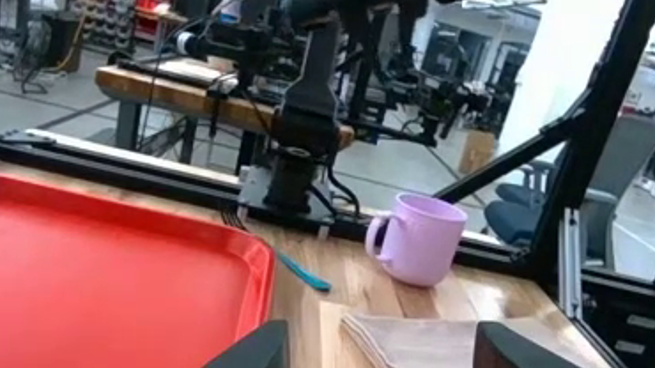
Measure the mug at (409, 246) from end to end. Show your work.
Actual size ≈ 10.6 cm
Edge pixels: (398, 278), (428, 196)
Size in the image = √((428 − 398)² + (278 − 196)²) = 87 px
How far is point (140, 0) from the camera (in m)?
5.012
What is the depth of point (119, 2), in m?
5.007
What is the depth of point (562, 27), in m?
3.970
